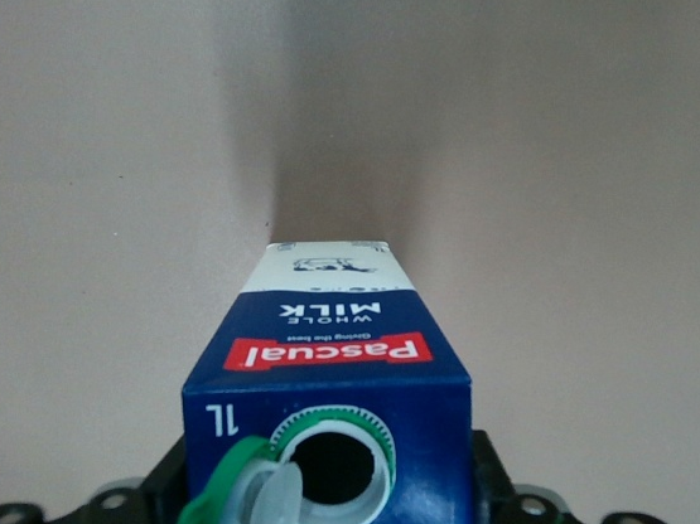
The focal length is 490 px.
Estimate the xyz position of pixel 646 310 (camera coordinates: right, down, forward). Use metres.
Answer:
(0.204, 0.033, 0.326)

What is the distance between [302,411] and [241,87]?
0.707 feet

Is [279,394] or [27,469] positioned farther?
[27,469]

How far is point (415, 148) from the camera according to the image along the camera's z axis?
29.4cm

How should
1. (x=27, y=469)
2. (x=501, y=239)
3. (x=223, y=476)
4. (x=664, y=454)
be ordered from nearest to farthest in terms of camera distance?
(x=223, y=476) < (x=501, y=239) < (x=27, y=469) < (x=664, y=454)

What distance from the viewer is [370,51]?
0.280 metres

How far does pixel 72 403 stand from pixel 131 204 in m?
0.140

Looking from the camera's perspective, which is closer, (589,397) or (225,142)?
(225,142)

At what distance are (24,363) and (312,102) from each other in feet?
0.801

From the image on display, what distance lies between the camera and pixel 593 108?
0.293 meters

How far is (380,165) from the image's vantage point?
29.5 cm

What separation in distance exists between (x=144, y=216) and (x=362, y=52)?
160 millimetres

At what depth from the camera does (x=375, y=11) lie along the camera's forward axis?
276 millimetres

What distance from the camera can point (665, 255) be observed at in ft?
1.040

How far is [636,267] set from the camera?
1.044 feet

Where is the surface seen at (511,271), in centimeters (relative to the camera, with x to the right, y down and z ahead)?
(10.5, 0.6, 31.5)

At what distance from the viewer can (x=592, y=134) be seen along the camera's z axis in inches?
11.68
